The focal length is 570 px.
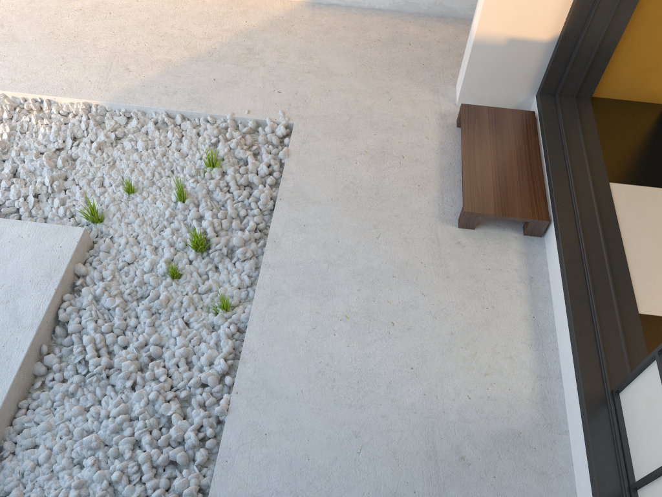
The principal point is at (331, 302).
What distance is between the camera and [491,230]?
2408 mm

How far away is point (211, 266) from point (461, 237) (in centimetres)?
103

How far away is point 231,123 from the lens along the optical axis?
8.97 feet

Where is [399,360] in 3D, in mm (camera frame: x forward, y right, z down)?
(2039, 244, 208)

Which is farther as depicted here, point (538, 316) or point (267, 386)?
point (538, 316)

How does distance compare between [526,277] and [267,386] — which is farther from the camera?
[526,277]

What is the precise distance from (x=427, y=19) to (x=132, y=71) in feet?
5.50

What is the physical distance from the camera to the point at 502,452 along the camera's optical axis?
1.87 m

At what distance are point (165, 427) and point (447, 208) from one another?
1452mm

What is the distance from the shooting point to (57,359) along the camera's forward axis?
202 cm

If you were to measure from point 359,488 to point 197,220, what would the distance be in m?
1.28

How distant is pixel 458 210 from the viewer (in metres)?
2.46

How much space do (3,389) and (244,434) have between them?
2.60 ft

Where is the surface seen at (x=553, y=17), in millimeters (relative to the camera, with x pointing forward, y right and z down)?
(2448, 952, -1220)

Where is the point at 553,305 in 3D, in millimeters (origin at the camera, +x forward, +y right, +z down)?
(2200, 856, 13)

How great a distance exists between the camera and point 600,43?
2.48m

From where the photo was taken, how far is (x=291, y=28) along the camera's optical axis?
3188 millimetres

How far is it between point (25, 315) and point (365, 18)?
2454 millimetres

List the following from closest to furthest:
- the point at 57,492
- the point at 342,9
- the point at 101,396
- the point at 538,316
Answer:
the point at 57,492, the point at 101,396, the point at 538,316, the point at 342,9

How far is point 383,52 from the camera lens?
122 inches

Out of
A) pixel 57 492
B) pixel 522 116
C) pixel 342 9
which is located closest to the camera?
pixel 57 492

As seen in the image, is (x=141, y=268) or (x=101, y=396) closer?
(x=101, y=396)

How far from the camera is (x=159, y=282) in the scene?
7.23 feet
